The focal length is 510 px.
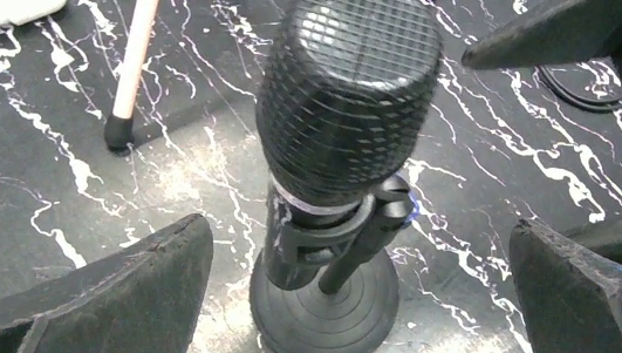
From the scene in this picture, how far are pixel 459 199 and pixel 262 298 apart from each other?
188 millimetres

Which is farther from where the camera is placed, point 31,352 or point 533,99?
point 533,99

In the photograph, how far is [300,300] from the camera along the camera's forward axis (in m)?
0.384

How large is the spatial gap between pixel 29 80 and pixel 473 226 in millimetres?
387

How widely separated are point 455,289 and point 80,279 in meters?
0.350

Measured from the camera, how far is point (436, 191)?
43.8cm

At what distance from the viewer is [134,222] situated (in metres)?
0.394

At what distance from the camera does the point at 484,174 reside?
0.453 m

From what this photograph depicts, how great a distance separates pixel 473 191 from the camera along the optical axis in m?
0.443

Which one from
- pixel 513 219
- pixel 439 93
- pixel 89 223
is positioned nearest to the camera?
pixel 89 223

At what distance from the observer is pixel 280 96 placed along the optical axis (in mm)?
122

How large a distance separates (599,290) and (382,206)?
0.442 feet

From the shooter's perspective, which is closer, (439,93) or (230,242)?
(230,242)

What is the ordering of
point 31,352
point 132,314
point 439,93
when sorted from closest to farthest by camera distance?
1. point 31,352
2. point 132,314
3. point 439,93

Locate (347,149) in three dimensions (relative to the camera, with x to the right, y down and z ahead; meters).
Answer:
(0.009, -0.007, 0.122)

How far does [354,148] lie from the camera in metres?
0.122

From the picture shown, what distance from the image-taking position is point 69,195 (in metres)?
0.396

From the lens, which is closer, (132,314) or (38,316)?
(38,316)

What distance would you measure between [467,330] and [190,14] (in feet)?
1.215

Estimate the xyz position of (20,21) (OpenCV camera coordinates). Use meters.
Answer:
(-0.239, -0.129, 0.442)

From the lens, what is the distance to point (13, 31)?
0.448m

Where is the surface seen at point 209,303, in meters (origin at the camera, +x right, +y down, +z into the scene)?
(-0.072, 0.090, 0.376)

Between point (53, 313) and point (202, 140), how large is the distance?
1.160ft
